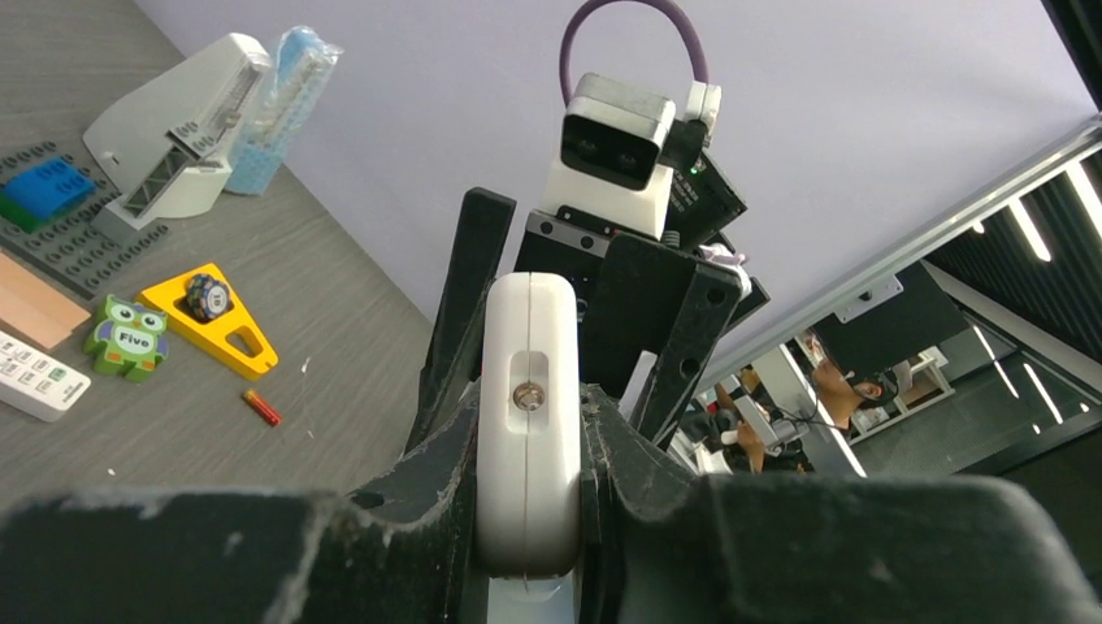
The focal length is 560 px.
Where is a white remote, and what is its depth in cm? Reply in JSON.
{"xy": [43, 386], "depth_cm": 39.2}
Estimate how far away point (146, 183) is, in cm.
50.3
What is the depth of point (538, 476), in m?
0.089
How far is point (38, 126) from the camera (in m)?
0.537
